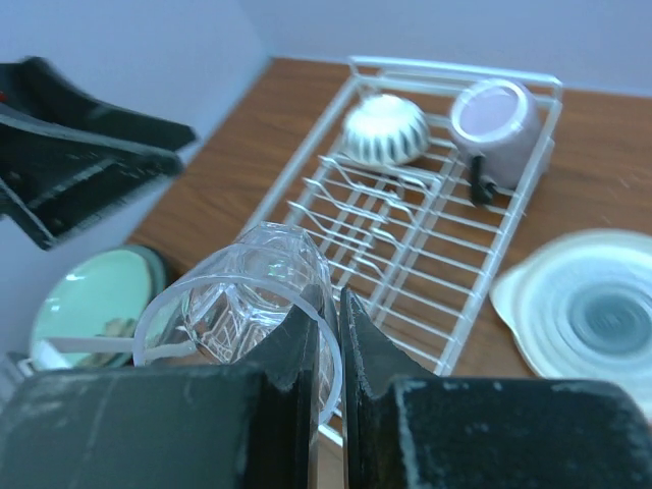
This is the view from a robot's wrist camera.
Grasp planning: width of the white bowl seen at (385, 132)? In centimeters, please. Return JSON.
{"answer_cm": 10.9}

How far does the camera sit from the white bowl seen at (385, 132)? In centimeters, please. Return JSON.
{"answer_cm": 47.8}

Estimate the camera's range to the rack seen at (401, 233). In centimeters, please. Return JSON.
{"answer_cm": 52.2}

